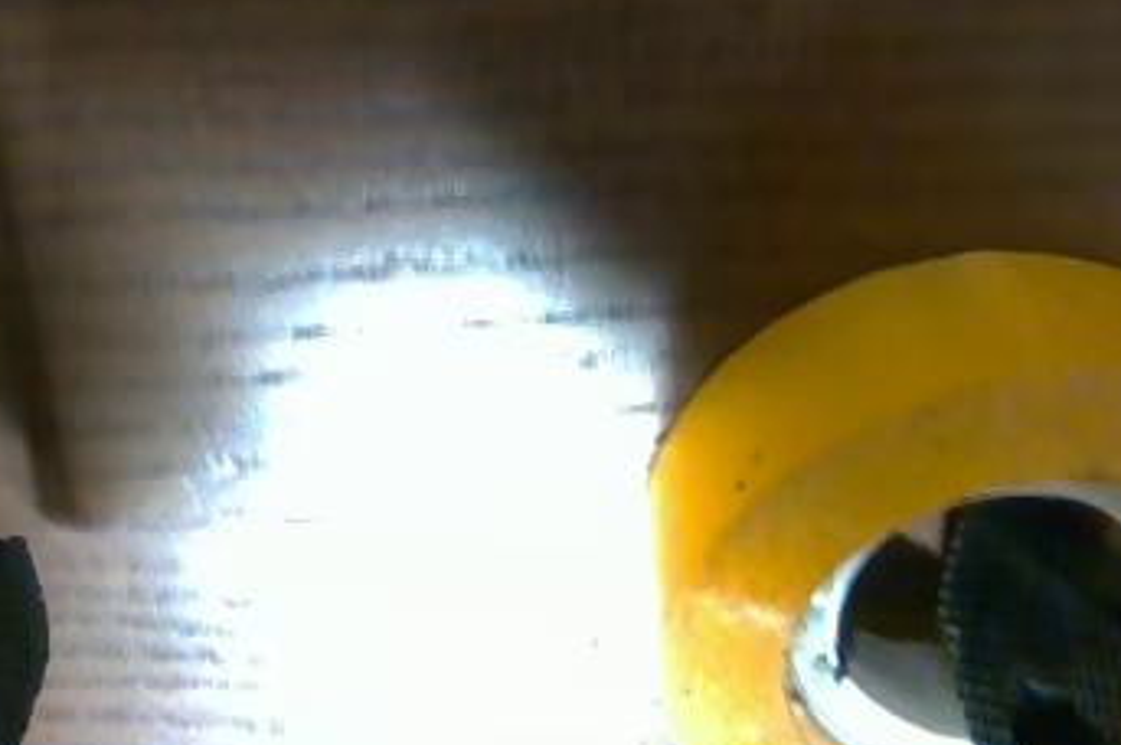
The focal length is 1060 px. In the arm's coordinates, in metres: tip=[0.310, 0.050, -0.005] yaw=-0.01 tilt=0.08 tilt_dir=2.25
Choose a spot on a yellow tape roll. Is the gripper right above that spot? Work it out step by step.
Yellow tape roll: at (985, 374)
Where the gripper would land: (487, 549)
Gap right in the picture ~ 0.036 m
Gap up in the picture ~ 0.030 m
Picture right, in the arm's axes = (cos(yaw), sin(yaw)) = (cos(-0.01), sin(-0.01)) = (1.000, -0.010)
Picture up, in the arm's axes = (-sin(yaw), cos(yaw)) = (0.010, 1.000)
Move = gap right * picture right + gap up * picture up = 0.036 * (1.000, -0.010) + 0.030 * (0.010, 1.000) = (0.036, 0.030) m
Target = tip + move = (0.310, 0.050) + (0.036, 0.030) = (0.346, 0.080) m
Distance to move = sqrt(0.036**2 + 0.030**2) = 0.047 m
Lined up (within 0.02 m)? 0.047 >= 0.02, so no
